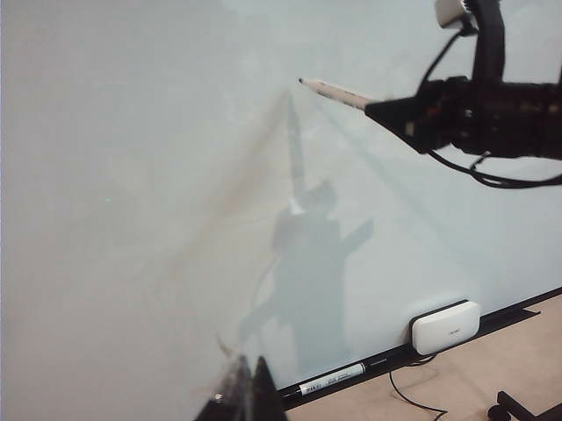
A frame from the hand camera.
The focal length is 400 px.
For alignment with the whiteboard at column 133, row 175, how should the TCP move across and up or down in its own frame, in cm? left 16.3 cm and down 9.7 cm
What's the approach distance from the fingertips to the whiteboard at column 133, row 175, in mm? 332 mm
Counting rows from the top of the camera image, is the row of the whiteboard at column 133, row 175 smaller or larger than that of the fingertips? smaller
